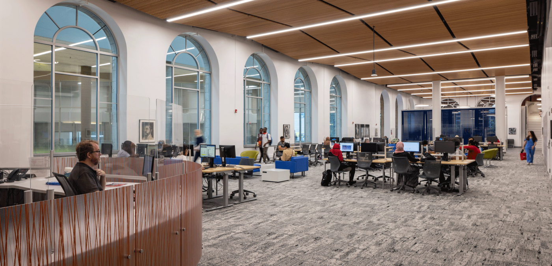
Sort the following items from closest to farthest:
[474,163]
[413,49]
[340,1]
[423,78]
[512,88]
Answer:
1. [340,1]
2. [474,163]
3. [413,49]
4. [423,78]
5. [512,88]

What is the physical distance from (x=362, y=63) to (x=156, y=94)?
9293 millimetres

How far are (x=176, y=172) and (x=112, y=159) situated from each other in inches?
30.3

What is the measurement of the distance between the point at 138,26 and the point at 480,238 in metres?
9.07

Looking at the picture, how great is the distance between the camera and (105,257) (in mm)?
2203

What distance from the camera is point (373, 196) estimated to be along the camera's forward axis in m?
7.43

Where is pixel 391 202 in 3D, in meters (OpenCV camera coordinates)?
(2.20, 1.32, 6.75)

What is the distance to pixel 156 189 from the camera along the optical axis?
2695mm

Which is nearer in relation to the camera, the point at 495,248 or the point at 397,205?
the point at 495,248

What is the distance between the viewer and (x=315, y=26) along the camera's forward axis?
10117mm

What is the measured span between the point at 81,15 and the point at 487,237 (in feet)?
30.9

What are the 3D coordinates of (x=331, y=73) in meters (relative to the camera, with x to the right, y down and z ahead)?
(2.86, -3.07, 18.25)

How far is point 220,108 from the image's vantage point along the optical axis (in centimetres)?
1216

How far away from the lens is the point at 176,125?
3730mm

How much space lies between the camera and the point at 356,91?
20.8m

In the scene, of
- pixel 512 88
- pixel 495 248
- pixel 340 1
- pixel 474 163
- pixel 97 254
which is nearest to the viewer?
pixel 97 254

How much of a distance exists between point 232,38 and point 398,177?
7.51m

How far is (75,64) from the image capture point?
8.55 metres

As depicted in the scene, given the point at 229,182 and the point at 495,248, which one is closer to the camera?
the point at 495,248

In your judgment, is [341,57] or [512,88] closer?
[341,57]

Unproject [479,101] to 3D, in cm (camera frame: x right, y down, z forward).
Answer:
(1738, -273, 3017)

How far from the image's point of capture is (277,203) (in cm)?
658

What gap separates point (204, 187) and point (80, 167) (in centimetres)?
533
